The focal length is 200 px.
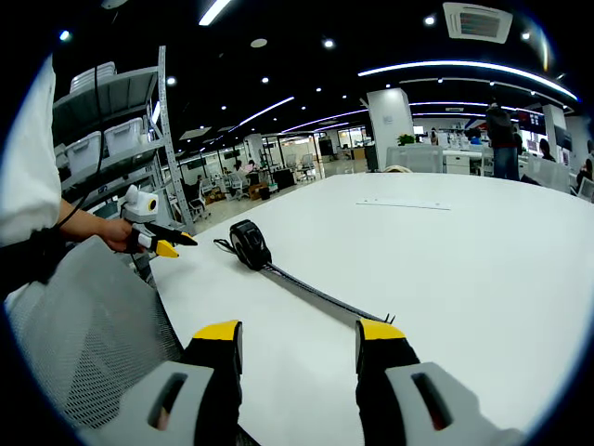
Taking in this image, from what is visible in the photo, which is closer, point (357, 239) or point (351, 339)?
point (351, 339)

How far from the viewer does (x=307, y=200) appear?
0.777 metres

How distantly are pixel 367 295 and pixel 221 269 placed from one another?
0.954ft

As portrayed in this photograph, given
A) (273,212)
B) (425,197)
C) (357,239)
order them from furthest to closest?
(273,212) → (425,197) → (357,239)

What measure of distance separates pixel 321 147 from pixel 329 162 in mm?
487

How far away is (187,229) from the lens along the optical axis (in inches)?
40.04

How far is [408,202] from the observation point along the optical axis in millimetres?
521

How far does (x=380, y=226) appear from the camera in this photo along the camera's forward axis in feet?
1.374

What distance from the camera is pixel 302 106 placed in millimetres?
5019

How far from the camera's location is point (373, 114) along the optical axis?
4459 millimetres

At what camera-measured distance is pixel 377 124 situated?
14.754 feet

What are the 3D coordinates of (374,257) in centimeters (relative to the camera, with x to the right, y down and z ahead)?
(12.5, 4.6, 31.1)

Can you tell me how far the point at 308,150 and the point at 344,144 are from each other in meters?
1.128

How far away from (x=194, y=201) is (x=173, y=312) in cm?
428.8

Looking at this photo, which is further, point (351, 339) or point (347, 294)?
point (347, 294)

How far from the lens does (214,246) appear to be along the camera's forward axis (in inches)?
20.20

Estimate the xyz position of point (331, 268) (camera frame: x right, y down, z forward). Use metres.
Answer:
(0.052, 0.063, 0.312)
